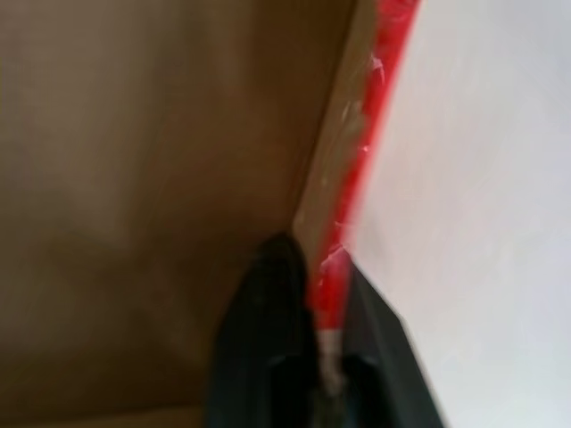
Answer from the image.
### Please report the distance between the lens and pixel [312, 397].
About 6.2 cm

### Please report the distance between the lens and pixel [60, 92].
About 8.1 cm

### Please report the distance between the lens and pixel [109, 120].
About 8.2 cm

### Please report the distance between the lens and pixel [79, 20].
About 7.9 cm

### Please report the distance between the lens and pixel [180, 333].
About 9.3 cm

### Please report the distance between the lens and pixel [141, 32].
About 8.2 cm

### In the actual world, pixel [109, 120] is how far from pixel [141, 32]?
About 2.2 cm

